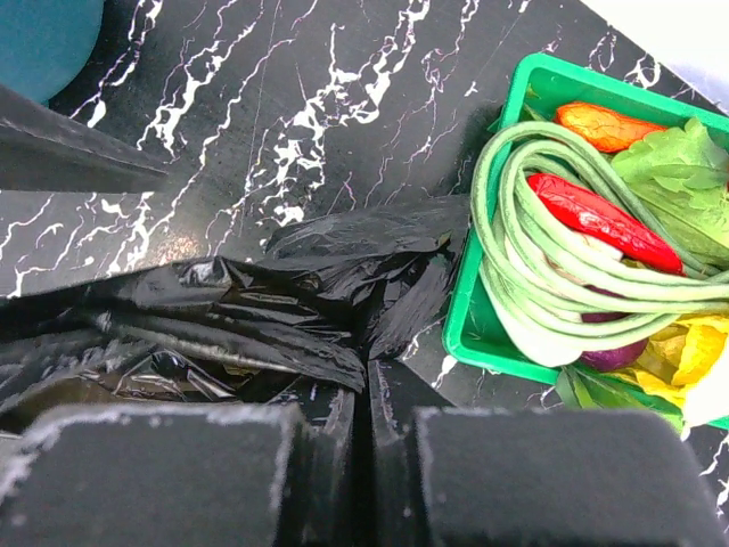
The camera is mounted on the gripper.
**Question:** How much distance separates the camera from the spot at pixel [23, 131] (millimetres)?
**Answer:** 89

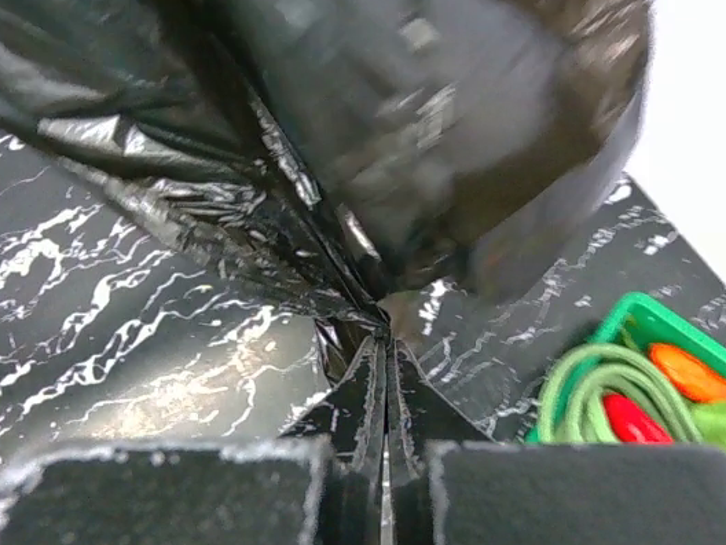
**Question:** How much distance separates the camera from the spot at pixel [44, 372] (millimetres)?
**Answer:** 534

